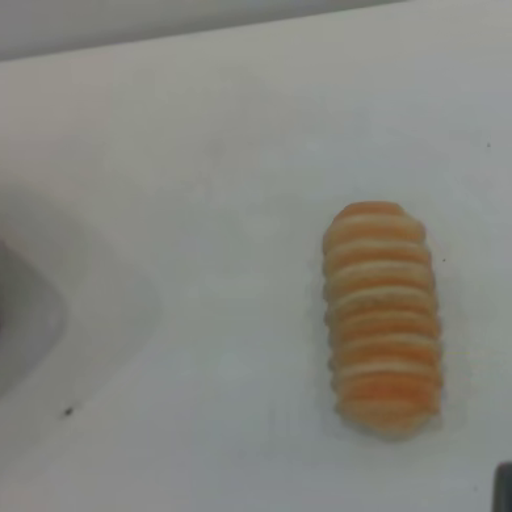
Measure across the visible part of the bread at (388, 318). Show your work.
Actual size: about 6.3 cm
Edge pixels: (326, 322), (439, 315)
Size in the image = sqrt((439 - 326)^2 + (322 - 315)^2) = 113 px
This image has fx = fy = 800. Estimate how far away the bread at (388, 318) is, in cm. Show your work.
Distance = focal length * actual size / size in the image = 800 * 6.3 / 113 = 44.6 cm
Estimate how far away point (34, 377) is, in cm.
48.6
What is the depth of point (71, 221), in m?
0.552
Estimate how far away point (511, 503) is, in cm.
11.3
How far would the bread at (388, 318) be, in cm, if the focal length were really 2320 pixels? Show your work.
Distance = focal length * actual size / size in the image = 2320 * 6.3 / 113 = 129.3 cm
